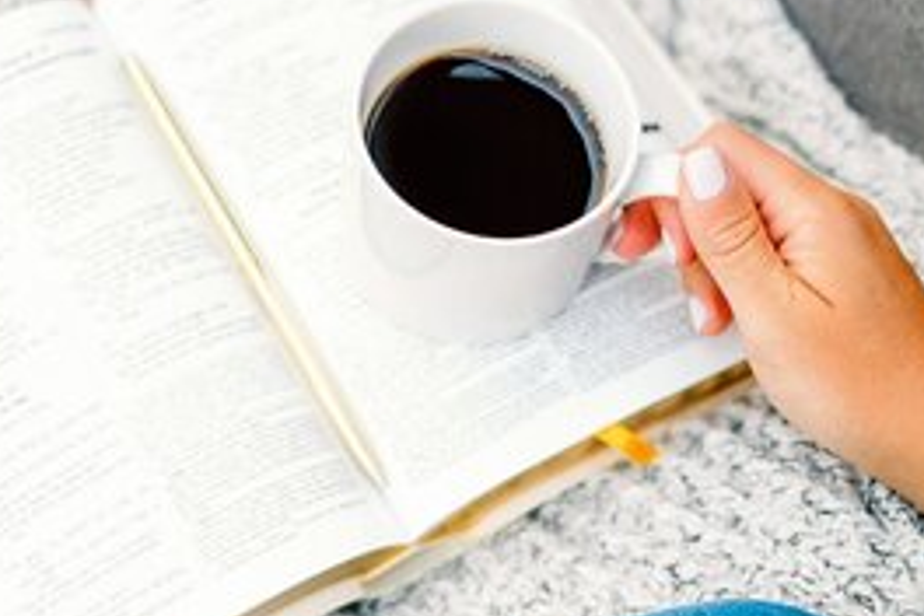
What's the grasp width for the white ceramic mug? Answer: Roughly 0.081 m
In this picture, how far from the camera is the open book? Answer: Roughly 0.737 m
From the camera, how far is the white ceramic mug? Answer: Roughly 0.697 m
